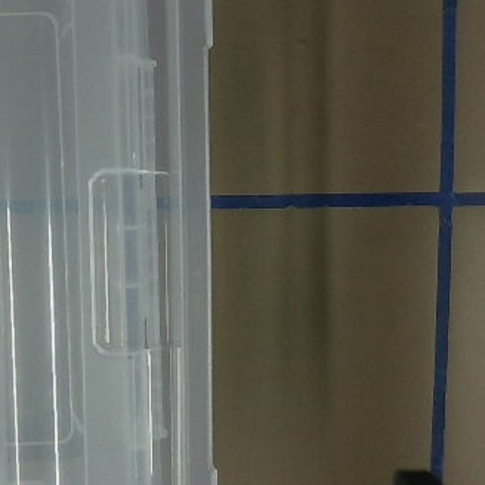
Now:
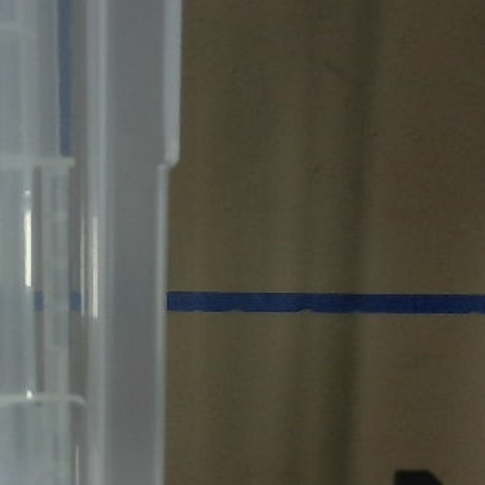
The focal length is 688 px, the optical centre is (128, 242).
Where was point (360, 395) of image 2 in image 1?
[331, 266]
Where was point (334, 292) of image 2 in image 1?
[310, 193]
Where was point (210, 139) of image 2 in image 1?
[221, 90]
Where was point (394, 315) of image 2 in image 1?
[352, 208]
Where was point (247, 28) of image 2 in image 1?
[242, 16]
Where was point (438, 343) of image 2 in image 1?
[384, 228]
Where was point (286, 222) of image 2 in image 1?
[274, 145]
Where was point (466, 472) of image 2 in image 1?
[410, 320]
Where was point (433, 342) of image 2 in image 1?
[380, 227]
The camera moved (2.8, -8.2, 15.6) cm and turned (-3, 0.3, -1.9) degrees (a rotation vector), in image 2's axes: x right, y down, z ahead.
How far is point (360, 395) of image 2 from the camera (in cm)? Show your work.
In image 1: (331, 266)
Lens distortion: small
Corrected for the turn = (331, 266) rotated by (3, -0.3, 1.9) degrees = (327, 237)
Disparity in y = 237 - 395 = -158 px
Pixels from centre = 237 - 242 = -5 px
Depth = (focal length * move down - pixels from centre * move ahead) / disparity = (688 * (-8.2) - (-5) * 15.6) / (-158) = (-5641.6 - (-78)) / (-158) = -5563.6 / (-158) = 35.2 cm
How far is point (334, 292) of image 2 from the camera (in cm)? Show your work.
In image 1: (310, 193)
Lens distortion: small
Corrected for the turn = (310, 193) rotated by (3, -0.3, 1.9) degrees = (309, 163)
Disparity in y = 163 - 292 = -129 px
Pixels from centre = 163 - 242 = -79 px
Depth = (focal length * move down - pixels from centre * move ahead) / disparity = (688 * (-8.2) - (-79) * 15.6) / (-129) = (-5641.6 - (-1232.4)) / (-129) = -4409.2 / (-129) = 34.2 cm
